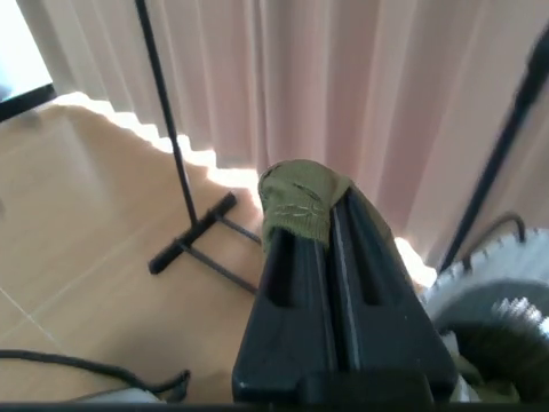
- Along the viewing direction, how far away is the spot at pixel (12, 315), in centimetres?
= 105
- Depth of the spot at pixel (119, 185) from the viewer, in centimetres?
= 138
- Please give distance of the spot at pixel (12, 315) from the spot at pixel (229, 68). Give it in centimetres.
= 91
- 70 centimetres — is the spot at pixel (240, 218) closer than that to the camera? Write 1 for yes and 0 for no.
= 0
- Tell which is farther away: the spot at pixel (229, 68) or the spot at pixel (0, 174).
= spot at pixel (0, 174)
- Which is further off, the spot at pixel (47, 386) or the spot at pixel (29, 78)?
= spot at pixel (29, 78)
